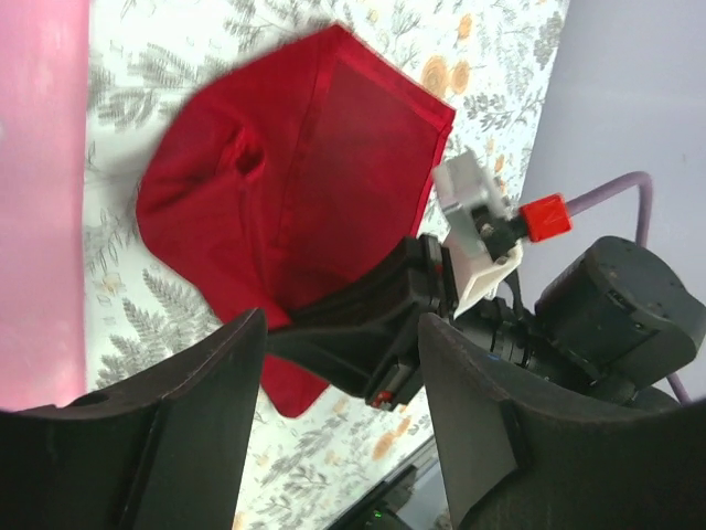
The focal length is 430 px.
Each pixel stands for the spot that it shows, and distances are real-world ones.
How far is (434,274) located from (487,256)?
0.115ft

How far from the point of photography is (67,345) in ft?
0.655

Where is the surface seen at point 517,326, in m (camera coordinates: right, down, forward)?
(0.106, 0.035, 0.263)

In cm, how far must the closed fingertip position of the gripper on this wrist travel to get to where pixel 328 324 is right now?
11.5

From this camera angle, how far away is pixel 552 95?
559 millimetres

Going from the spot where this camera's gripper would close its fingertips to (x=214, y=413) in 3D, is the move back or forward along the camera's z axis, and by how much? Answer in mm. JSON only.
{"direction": "back", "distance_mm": 55}

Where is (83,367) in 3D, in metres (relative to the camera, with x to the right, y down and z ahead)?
(-0.129, 0.048, 0.212)

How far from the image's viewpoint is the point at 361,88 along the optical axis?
294 mm

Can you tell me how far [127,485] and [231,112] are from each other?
0.659 feet

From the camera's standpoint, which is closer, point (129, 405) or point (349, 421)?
point (129, 405)

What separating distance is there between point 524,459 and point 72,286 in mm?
200

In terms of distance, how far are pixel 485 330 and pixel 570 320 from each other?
1.81 inches

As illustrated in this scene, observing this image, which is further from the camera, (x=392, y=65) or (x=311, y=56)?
(x=392, y=65)

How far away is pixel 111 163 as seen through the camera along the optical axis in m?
0.198

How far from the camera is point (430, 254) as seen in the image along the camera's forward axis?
0.829 feet

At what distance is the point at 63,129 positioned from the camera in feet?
0.576

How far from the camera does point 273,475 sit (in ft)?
1.237

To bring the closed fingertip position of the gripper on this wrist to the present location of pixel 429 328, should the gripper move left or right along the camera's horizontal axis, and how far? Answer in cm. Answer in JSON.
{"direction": "right", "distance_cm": 2.7}

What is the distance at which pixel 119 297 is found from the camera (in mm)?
222

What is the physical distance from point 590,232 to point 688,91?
0.183 metres

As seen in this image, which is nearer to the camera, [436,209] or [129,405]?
[129,405]

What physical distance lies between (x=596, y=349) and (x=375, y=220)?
0.184 metres

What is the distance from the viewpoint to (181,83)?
8.20 inches

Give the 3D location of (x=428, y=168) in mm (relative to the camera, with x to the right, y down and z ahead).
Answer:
(75, -89, 384)

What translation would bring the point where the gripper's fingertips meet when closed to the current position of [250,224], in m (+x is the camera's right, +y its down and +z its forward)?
(-0.054, -0.044, 0.106)

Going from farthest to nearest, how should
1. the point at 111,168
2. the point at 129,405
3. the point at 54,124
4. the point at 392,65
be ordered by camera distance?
the point at 392,65
the point at 111,168
the point at 54,124
the point at 129,405

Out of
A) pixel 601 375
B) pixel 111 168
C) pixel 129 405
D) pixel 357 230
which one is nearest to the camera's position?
pixel 129 405
